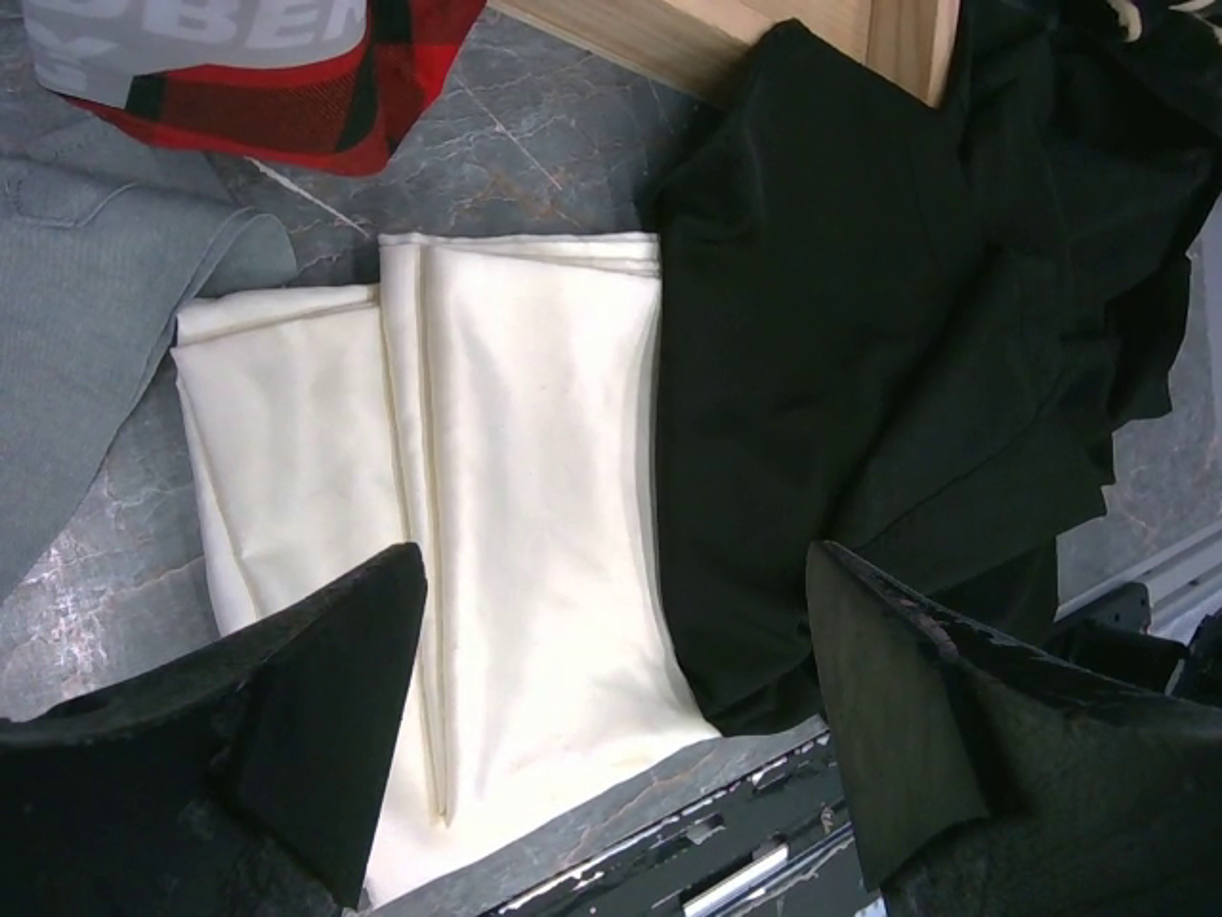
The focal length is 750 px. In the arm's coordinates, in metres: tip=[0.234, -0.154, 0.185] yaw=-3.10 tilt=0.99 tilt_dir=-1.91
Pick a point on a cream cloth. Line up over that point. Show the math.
Cream cloth: pixel (455, 409)
Spot straight below the gripper: (412, 513)
Gap right in the picture ~ 0.015 m
Gap up in the picture ~ 0.038 m
Picture right, in the arm's axes = (cos(yaw), sin(yaw)) = (cos(-3.10), sin(-3.10)) = (-0.999, -0.042)
Picture up, in the arm's axes = (-sin(yaw), cos(yaw)) = (0.042, -0.999)
Move = gap right * picture right + gap up * picture up = 0.015 * (-0.999, -0.042) + 0.038 * (0.042, -0.999) = (-0.013, -0.039) m
Goal = tip + move = (0.234, -0.154) + (-0.013, -0.039) = (0.221, -0.193) m
Distance to move = sqrt((-0.013)**2 + (-0.039)**2) = 0.041 m
Lined up already (within 0.02 m)? 0.041 >= 0.02, so no
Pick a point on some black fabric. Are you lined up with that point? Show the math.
Black fabric: pixel (923, 304)
Spot straight below the gripper: (412, 513)
Gap right in the picture ~ 0.248 m
Gap up in the picture ~ 0.098 m
Picture right, in the arm's axes = (cos(yaw), sin(yaw)) = (cos(-3.10), sin(-3.10)) = (-0.999, -0.042)
Picture up, in the arm's axes = (-sin(yaw), cos(yaw)) = (0.042, -0.999)
Move = gap right * picture right + gap up * picture up = 0.248 * (-0.999, -0.042) + 0.098 * (0.042, -0.999) = (-0.244, -0.108) m
Goal = tip + move = (0.234, -0.154) + (-0.244, -0.108) = (-0.010, -0.262) m
Distance to move = sqrt((-0.244)**2 + (-0.108)**2) = 0.267 m
Lined up (within 0.02 m)? 0.267 >= 0.02, so no
